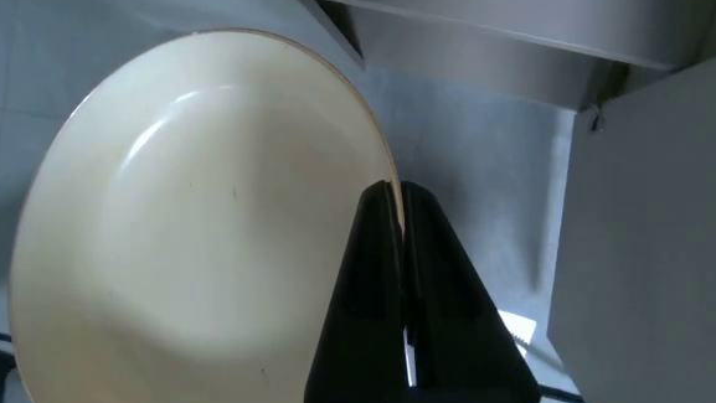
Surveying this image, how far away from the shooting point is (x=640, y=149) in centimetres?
41.7

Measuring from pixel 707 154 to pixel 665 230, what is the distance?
0.239 feet

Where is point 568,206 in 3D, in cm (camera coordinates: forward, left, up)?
(65.8, -34.8, -0.8)

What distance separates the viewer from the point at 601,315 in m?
0.465

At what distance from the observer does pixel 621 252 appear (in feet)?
1.410

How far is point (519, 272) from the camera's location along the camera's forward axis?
832mm

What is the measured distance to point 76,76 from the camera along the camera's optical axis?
0.658m

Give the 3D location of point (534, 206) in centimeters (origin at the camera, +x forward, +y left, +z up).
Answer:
(79.6, -35.1, -1.0)

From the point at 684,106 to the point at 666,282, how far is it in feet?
0.514

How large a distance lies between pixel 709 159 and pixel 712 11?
0.174 m

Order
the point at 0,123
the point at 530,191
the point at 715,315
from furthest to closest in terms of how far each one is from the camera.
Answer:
the point at 530,191, the point at 0,123, the point at 715,315

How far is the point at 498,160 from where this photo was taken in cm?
80.2

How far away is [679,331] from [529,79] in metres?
0.479

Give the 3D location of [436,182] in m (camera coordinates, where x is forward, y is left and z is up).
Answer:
(0.836, -0.163, 0.038)

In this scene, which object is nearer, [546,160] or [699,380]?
[699,380]

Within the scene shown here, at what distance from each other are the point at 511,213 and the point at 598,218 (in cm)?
30.0

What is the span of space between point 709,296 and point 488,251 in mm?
568

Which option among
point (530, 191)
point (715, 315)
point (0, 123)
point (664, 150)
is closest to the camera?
point (715, 315)

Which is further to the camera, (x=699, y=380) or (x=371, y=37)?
(x=371, y=37)

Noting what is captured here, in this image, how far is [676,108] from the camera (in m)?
0.363

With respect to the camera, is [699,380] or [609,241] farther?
[609,241]

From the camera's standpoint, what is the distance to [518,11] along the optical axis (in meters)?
0.418

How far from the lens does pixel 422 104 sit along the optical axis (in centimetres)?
81.2
